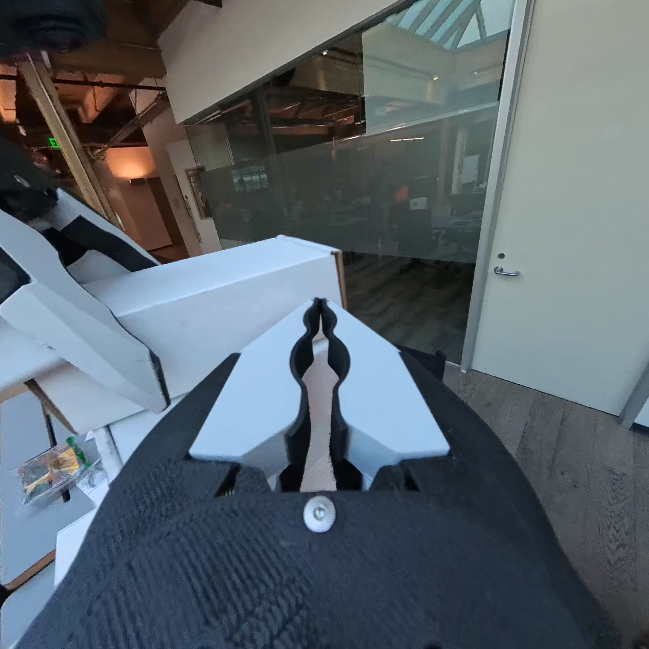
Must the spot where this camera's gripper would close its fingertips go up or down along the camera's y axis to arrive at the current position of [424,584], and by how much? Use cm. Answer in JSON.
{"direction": "down", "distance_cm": 5.3}

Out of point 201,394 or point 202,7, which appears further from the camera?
point 202,7

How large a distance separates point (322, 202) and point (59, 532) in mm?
2650

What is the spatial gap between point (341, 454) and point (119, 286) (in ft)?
0.54

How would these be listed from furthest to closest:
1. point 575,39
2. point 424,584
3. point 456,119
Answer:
point 456,119, point 575,39, point 424,584

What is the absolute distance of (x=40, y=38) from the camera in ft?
0.36

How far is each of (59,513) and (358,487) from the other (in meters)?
1.02

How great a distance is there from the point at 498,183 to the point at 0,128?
25.597 ft

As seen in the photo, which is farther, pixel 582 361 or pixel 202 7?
pixel 202 7

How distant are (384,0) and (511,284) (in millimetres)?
1874

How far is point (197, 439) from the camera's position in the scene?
0.07 meters

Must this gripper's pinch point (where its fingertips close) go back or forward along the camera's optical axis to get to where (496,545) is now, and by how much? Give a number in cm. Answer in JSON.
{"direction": "back", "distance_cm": 10.7}

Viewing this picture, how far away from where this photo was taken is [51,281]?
10.0 cm

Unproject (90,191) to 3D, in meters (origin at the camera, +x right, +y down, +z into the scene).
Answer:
(-2.627, -1.493, 3.056)

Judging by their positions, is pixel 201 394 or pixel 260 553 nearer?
pixel 260 553

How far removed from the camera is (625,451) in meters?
1.58

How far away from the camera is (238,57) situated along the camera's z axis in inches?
96.67

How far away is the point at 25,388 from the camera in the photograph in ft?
9.45

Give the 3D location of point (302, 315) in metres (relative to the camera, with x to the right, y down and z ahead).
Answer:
(-0.009, -0.004, 0.116)

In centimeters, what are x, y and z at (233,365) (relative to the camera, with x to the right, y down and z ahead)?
(-3.0, 1.4, 9.0)

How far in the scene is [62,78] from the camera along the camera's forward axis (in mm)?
3418

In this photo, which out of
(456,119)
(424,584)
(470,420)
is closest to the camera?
(424,584)

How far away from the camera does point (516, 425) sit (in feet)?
5.94

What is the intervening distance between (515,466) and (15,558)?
1.37 meters

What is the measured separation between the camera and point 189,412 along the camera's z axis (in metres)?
0.07

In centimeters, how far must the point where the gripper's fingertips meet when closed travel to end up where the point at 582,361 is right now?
235.4

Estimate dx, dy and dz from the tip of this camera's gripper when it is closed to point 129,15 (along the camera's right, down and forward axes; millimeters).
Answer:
(-2077, -3280, 2751)
